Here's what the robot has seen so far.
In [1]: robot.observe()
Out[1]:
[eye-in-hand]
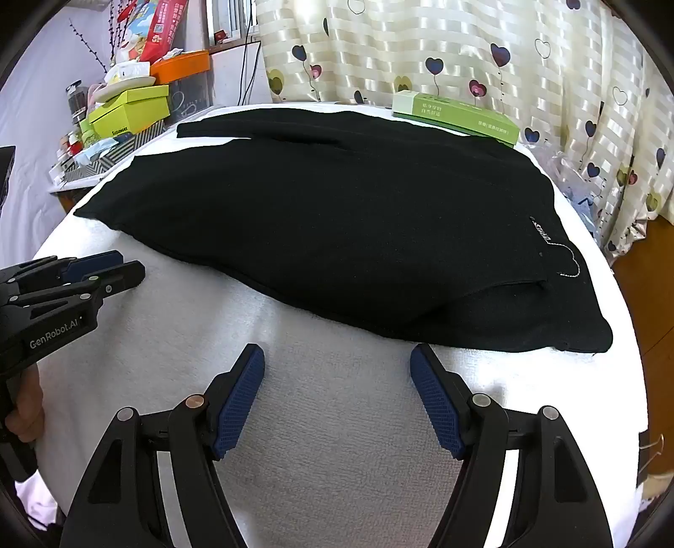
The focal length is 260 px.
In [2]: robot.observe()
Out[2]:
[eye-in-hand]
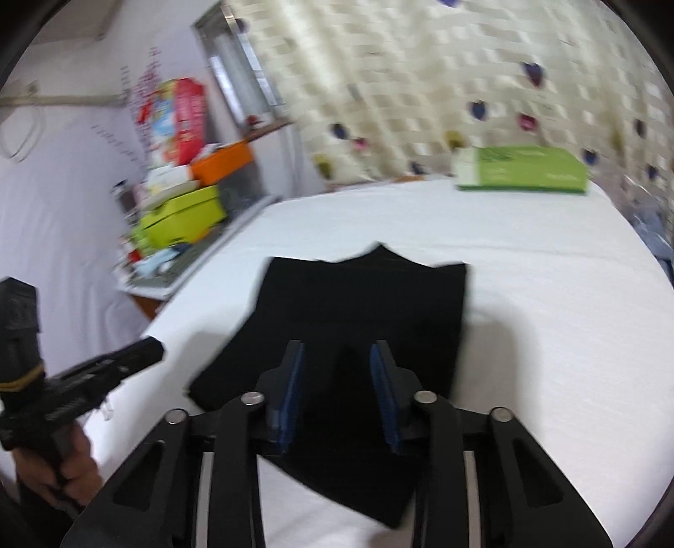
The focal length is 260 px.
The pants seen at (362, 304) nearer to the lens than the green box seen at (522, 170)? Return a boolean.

true

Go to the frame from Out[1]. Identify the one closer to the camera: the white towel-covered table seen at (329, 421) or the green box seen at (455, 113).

the white towel-covered table

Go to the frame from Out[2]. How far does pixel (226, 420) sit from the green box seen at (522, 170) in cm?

approximately 45.1cm

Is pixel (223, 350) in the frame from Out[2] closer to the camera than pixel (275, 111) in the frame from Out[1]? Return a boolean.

true

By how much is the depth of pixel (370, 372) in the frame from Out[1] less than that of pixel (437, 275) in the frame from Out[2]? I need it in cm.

10.5cm

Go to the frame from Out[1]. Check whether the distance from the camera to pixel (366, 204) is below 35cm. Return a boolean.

true

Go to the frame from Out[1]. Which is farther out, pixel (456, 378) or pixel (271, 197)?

pixel (271, 197)

